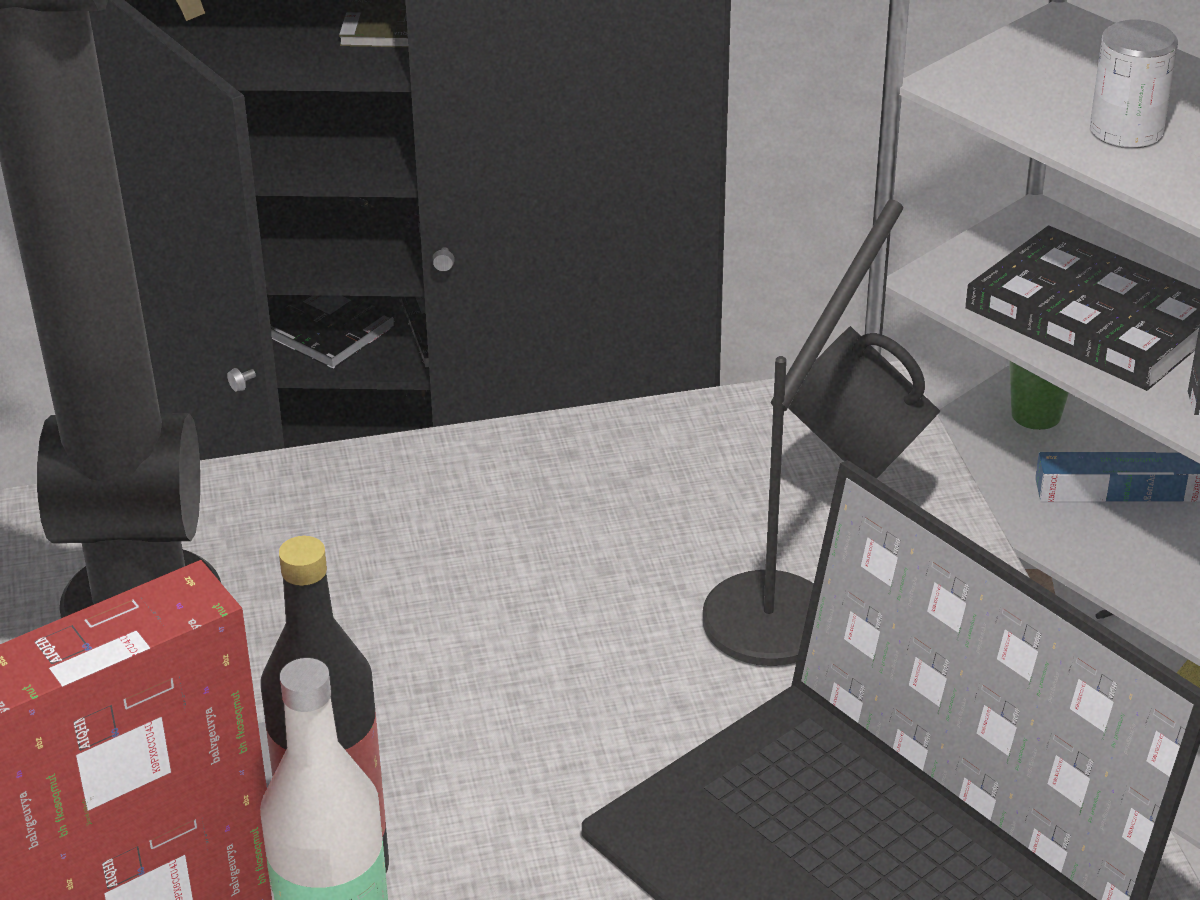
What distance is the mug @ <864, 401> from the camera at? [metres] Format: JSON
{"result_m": 1.94}

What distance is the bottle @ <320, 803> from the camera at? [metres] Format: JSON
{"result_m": 1.48}

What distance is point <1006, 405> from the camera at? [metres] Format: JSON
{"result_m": 2.88}

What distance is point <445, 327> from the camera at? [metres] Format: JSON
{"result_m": 3.02}

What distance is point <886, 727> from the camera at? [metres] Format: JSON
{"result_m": 1.79}

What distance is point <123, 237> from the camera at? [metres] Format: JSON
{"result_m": 1.67}

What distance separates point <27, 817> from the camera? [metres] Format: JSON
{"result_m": 1.48}

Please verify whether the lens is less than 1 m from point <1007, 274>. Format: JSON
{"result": false}

